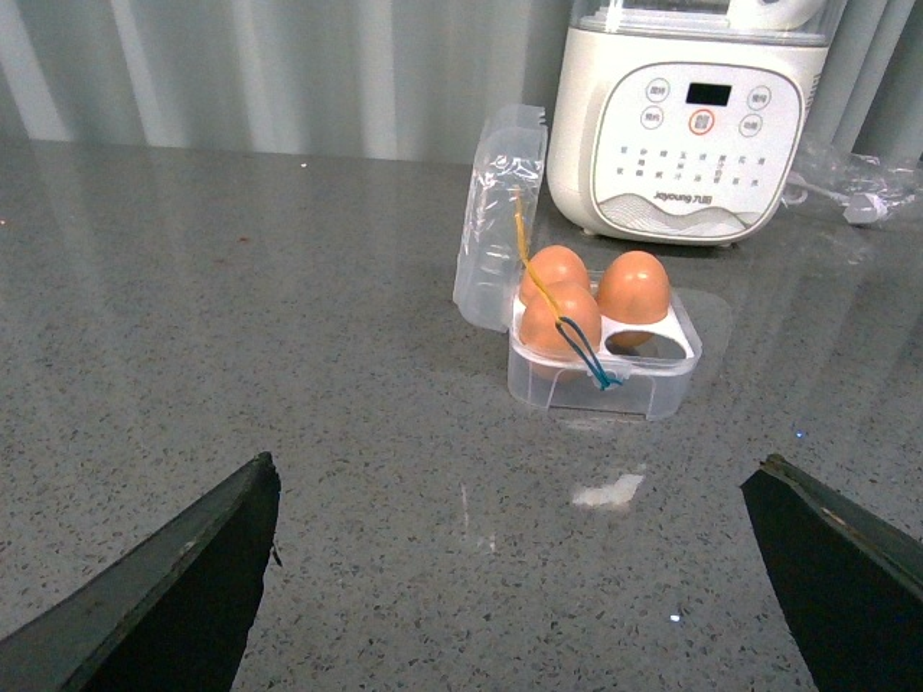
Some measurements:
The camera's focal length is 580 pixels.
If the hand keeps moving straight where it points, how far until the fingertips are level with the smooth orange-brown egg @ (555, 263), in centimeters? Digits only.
22.6
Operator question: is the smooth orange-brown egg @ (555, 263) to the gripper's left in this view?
No
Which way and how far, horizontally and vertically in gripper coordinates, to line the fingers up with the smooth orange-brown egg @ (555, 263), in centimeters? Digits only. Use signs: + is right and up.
4.4, -4.7
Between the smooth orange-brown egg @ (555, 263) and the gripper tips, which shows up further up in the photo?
The smooth orange-brown egg @ (555, 263)
